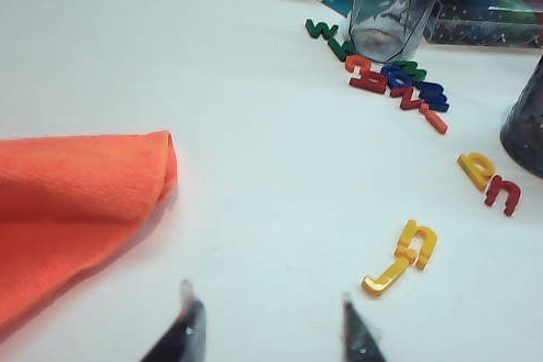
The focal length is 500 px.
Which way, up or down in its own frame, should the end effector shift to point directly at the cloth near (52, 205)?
down
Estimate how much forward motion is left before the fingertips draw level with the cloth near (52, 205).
12.4 cm
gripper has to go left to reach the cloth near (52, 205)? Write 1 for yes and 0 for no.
1
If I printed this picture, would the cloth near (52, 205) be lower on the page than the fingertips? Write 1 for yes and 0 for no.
0
